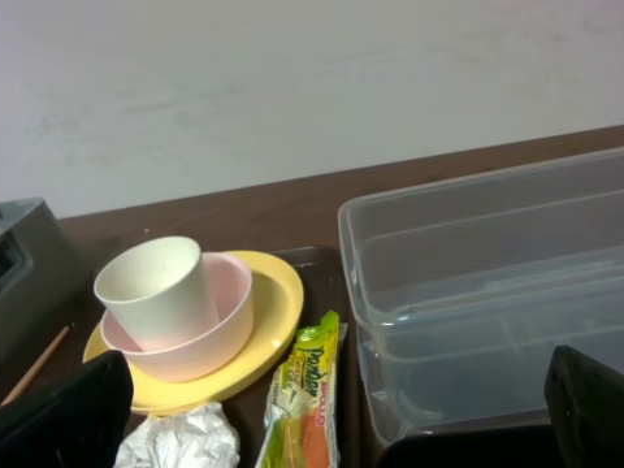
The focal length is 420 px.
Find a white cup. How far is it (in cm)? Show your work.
Location: (173, 300)
Opposite edges: (106, 307), (208, 281)
Size in pixels = √((208 - 106)² + (307 - 281)²) = 105 px
Physical size ≈ 6.8 cm
Distance from the camera = focal length × physical size / size in pixels = 420 × 6.8 / 105 = 27.2 cm
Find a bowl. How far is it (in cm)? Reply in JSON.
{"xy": [180, 363], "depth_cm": 29.5}
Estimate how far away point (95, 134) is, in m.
0.591
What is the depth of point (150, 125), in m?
0.583
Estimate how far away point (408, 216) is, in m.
0.310
